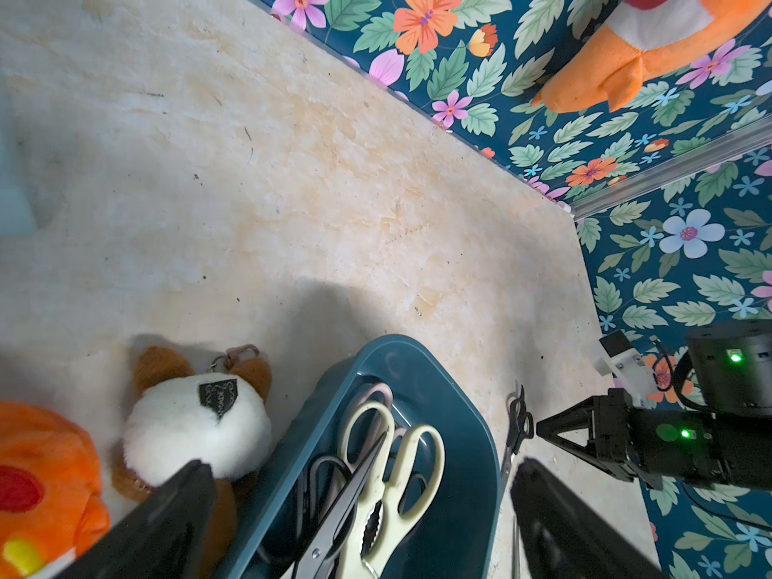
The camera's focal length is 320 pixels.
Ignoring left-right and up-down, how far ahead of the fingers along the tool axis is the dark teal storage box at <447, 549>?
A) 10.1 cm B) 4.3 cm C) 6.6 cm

C) 6.6 cm

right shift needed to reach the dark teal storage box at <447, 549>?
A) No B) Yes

B) Yes

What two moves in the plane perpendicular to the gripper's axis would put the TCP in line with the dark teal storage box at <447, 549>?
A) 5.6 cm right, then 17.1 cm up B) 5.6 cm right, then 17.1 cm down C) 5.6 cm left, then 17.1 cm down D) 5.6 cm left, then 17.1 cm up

B) 5.6 cm right, then 17.1 cm down

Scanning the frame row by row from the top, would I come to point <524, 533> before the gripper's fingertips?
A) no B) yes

A) no

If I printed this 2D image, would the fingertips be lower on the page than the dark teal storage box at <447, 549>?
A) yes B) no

B) no

